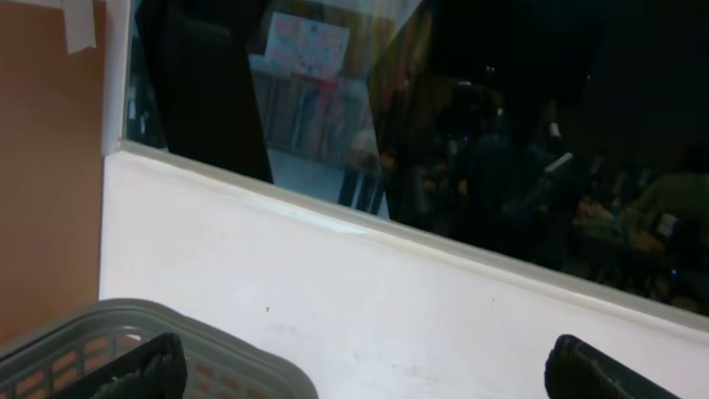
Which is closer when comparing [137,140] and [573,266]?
[573,266]

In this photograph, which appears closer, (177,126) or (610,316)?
(610,316)

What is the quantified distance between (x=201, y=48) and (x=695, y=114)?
741mm

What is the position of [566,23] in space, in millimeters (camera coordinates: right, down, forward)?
(289, -239, 567)

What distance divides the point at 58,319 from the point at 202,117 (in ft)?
1.275

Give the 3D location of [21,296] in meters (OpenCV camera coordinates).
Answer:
(-0.515, 0.149, 0.652)

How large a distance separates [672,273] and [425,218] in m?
0.378

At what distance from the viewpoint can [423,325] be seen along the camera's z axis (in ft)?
2.237

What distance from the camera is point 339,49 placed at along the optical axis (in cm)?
64.7

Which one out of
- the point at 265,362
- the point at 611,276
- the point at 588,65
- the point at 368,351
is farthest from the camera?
the point at 368,351

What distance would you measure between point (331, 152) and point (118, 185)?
0.388 m

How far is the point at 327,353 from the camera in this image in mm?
735

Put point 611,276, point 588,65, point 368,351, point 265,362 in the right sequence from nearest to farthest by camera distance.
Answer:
point 265,362
point 588,65
point 611,276
point 368,351

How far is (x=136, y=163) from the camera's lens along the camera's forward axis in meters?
0.732

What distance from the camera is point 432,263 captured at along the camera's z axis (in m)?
0.653

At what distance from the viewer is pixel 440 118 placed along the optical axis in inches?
25.03

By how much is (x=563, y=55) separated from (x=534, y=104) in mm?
74

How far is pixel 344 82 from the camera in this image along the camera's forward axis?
657 millimetres

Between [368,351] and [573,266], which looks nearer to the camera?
[573,266]

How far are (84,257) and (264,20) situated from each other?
1.714ft

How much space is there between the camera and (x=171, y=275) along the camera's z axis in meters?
0.769

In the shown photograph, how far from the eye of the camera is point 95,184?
2.408 ft

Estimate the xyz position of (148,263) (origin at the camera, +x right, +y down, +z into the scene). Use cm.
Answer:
(-37.8, 11.8, 77.4)
